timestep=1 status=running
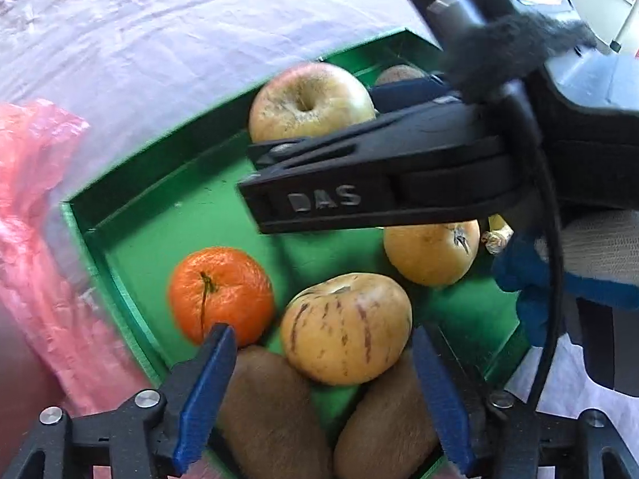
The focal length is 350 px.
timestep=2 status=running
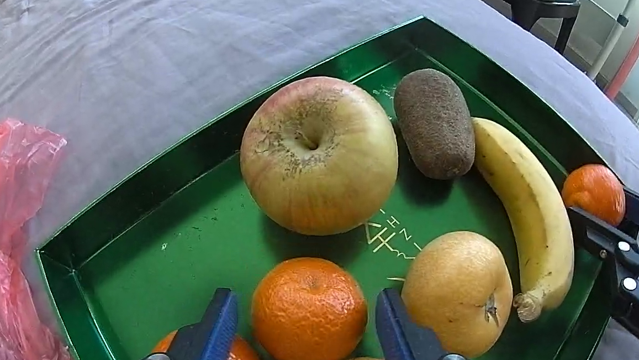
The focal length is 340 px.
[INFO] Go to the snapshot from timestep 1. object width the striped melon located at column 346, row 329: 5.3 cm.
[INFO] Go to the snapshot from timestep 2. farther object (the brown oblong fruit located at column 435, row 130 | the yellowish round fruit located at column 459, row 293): The brown oblong fruit.
